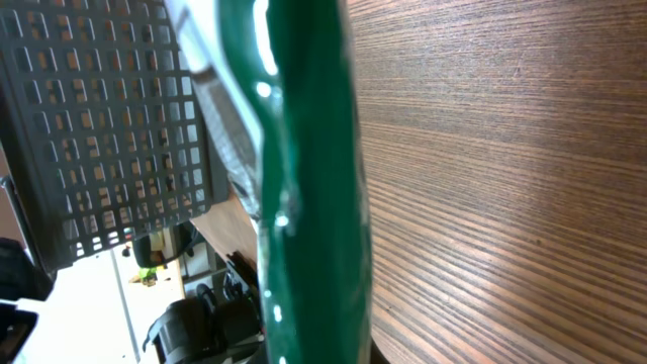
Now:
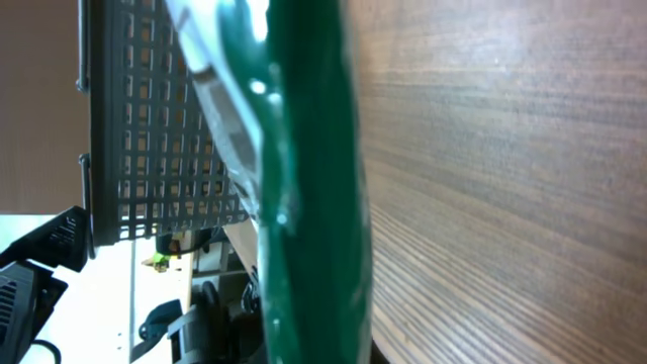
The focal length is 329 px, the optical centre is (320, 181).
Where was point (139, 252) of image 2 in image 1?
[122, 271]
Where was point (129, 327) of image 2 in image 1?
[133, 346]
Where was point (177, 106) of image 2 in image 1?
[98, 106]
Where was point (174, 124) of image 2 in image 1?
[99, 126]
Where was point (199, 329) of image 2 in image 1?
[178, 326]
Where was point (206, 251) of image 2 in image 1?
[191, 254]
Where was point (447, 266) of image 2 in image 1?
[392, 203]
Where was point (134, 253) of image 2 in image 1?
[118, 273]
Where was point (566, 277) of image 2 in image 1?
[494, 182]
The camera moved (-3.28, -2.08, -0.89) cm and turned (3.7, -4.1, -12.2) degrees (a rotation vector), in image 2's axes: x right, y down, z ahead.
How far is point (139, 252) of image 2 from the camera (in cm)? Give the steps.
Same point in image 1: (122, 271)
Lens distortion: small
Without the rotation = (122, 271) rotated by (-3.7, 4.1, 12.2) degrees = (134, 249)
Parallax in x = 134 − 139 = -5 px, too small to triangulate
Depth by eye ≈ 229.8 cm
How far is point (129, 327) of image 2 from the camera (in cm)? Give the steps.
Same point in image 1: (133, 346)
Lens distortion: small
Without the rotation = (133, 346) rotated by (-3.7, 4.1, 12.2) degrees = (126, 325)
Parallax in x = 126 − 129 = -3 px, too small to triangulate
Depth by eye ≈ 251.4 cm
